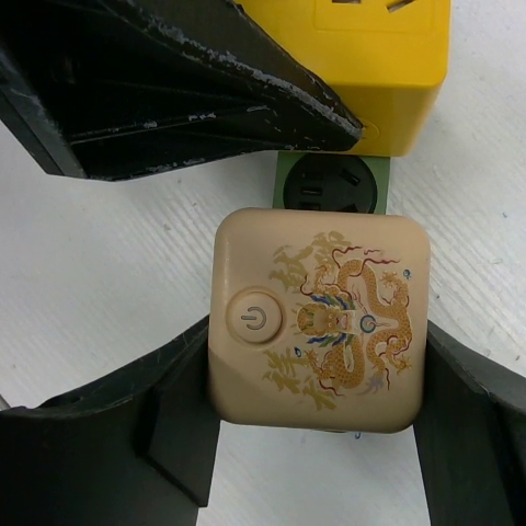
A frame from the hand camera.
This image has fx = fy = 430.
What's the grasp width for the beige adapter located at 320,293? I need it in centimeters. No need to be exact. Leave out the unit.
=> 6
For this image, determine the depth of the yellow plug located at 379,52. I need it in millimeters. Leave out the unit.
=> 112
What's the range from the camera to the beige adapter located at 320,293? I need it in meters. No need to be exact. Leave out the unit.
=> 0.11
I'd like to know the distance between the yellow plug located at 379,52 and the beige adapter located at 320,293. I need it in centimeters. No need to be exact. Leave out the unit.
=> 6
